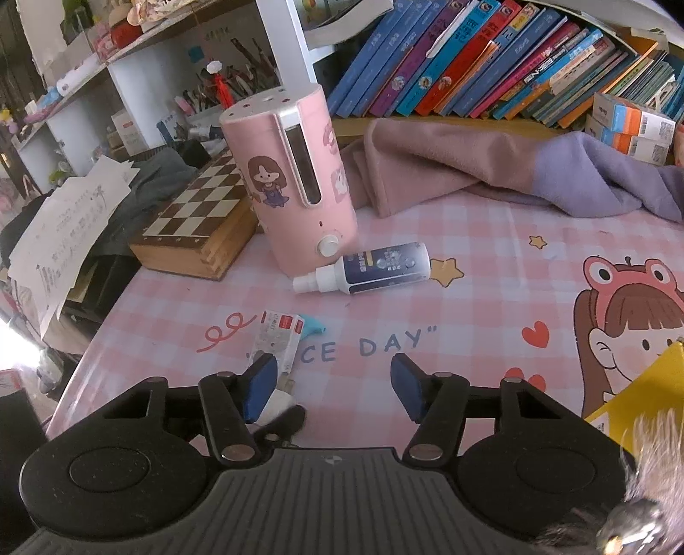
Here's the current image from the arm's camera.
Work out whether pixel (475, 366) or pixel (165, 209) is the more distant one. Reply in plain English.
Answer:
Of pixel (475, 366) and pixel (165, 209), the one with the larger depth is pixel (165, 209).
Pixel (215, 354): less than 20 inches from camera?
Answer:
Yep.
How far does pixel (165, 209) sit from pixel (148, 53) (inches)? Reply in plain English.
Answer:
The straight-line distance between pixel (148, 53) and pixel (165, 209) is 18.5 inches.
